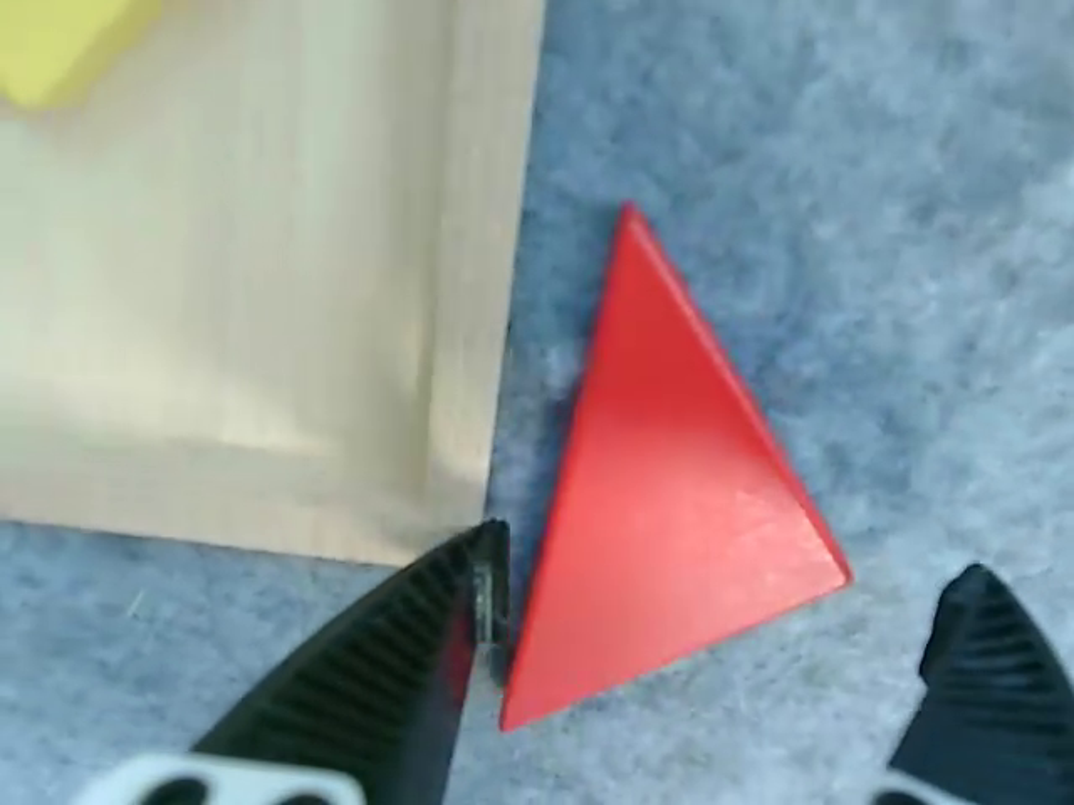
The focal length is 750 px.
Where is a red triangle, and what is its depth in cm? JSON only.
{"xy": [688, 537], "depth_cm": 11.6}
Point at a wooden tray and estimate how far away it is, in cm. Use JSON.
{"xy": [259, 242], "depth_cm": 10.5}
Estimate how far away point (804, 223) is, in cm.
10.3
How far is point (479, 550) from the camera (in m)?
0.11
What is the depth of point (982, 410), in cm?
11.5
